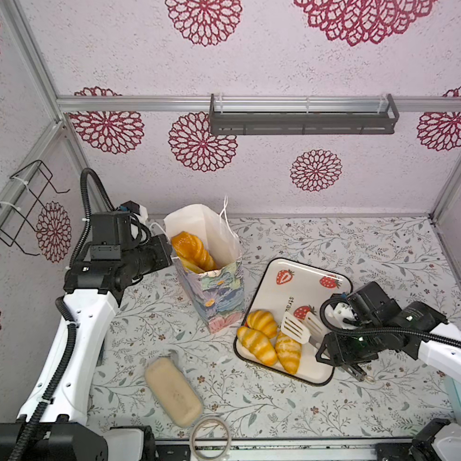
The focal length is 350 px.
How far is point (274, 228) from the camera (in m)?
1.210
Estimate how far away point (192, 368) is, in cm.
90.3
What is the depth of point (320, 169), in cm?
114.6
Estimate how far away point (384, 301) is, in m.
0.624
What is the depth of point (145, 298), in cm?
103.3
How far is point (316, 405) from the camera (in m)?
0.840
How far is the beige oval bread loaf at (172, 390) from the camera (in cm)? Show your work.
Physical span ≈ 18.5 cm
Edge pixels: (149, 360), (195, 421)
Span in the image = √((195 − 149)² + (421 − 360)²) = 76 px
Distance = focal length × physical span ÷ span in the image = 350 × 18.5 ÷ 76 = 85.2 cm
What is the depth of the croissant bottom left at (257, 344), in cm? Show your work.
Physical span ≈ 13.0 cm
Edge pixels: (239, 326), (275, 362)
Span in the image = √((275 − 239)² + (362 − 326)²) = 51 px
Distance = focal length × physical span ÷ span in the image = 350 × 13.0 ÷ 51 = 89.2 cm
